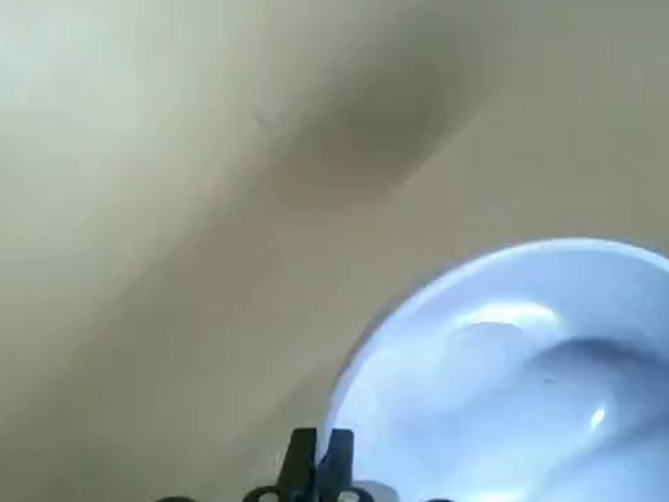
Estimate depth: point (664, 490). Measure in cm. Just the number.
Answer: 16
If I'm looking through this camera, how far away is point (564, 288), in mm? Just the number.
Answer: 154
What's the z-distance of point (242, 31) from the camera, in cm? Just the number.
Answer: 25
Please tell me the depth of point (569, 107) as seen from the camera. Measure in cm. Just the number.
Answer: 27
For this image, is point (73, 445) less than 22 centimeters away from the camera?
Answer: no
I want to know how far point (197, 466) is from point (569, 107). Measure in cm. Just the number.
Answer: 29
